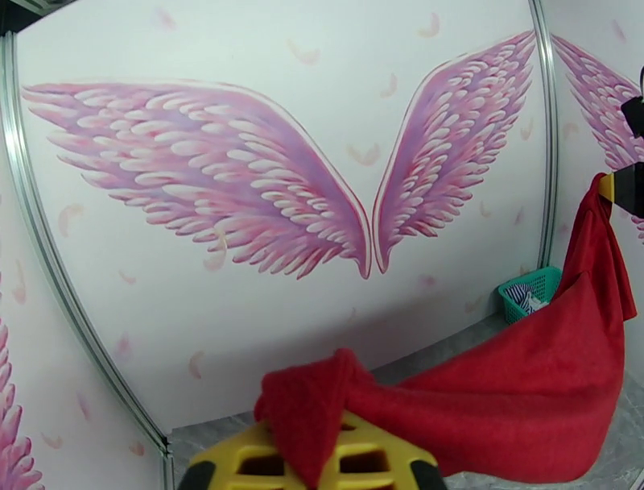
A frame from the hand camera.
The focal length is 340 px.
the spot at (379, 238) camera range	26 inches.
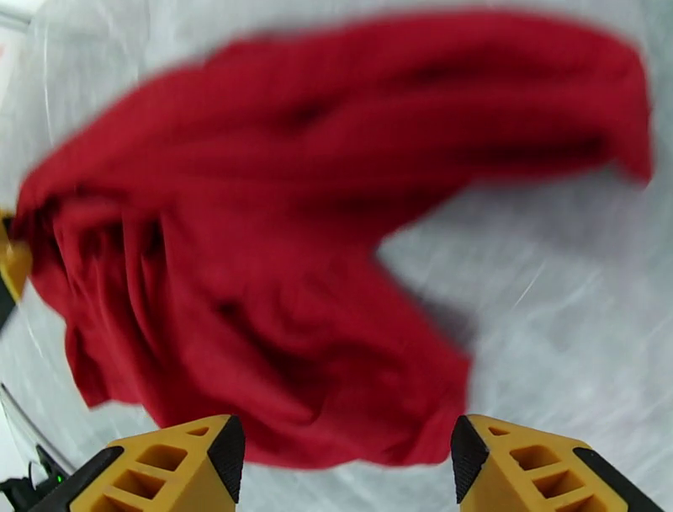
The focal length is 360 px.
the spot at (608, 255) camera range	6 inches.
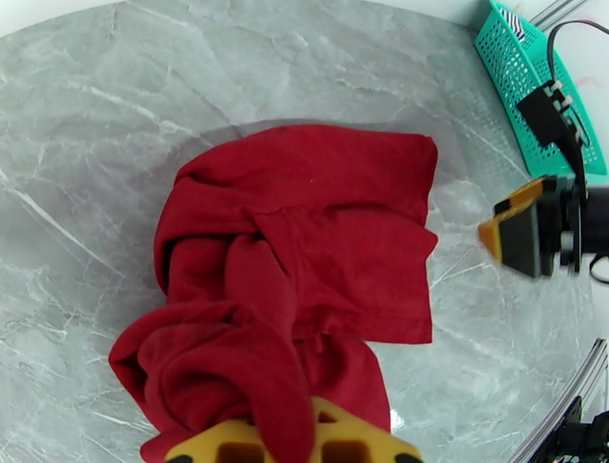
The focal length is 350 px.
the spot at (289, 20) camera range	14 inches.
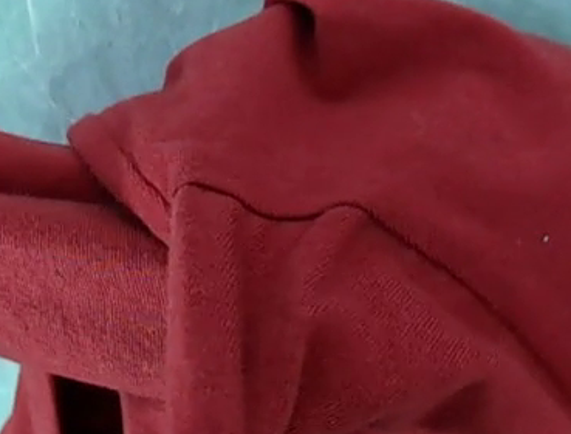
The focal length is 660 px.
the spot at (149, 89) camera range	10 inches.
